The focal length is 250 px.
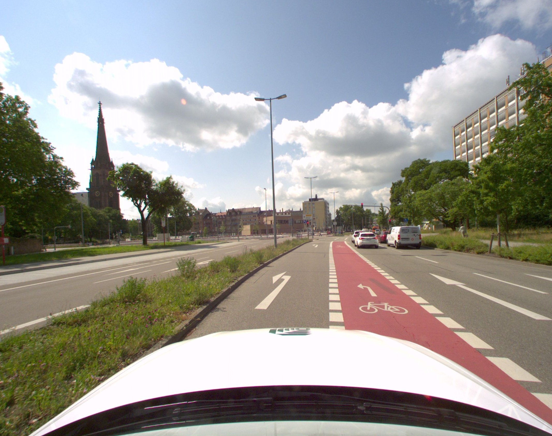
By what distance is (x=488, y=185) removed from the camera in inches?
503

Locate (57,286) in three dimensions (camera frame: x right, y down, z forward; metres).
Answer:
(-7.72, 2.44, 9.14)

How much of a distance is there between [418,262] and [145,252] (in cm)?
2334

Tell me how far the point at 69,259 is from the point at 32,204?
745 inches

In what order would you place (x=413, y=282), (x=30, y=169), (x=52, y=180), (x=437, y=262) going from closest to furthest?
(x=413, y=282) → (x=437, y=262) → (x=30, y=169) → (x=52, y=180)

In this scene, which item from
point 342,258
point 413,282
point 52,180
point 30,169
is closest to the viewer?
point 413,282

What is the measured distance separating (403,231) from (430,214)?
85.2 ft

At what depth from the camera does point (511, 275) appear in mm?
7775

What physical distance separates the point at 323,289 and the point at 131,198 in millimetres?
33685

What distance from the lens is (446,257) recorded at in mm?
13412

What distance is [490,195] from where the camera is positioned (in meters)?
13.2

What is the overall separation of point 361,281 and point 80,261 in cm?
1900

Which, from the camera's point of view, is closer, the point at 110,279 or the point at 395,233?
the point at 110,279

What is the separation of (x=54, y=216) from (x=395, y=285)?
43.0m

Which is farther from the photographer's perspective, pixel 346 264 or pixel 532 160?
pixel 532 160

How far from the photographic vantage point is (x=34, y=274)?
13397 millimetres

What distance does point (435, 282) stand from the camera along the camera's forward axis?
7.14 metres

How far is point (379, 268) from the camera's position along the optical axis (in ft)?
33.1

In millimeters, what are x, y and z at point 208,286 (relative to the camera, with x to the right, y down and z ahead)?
(-1549, 1594, 5851)

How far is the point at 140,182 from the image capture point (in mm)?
32976

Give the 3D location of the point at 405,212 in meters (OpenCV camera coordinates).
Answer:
(14.66, -0.53, 27.82)

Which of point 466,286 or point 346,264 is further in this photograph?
point 346,264

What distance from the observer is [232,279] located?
7.35 m
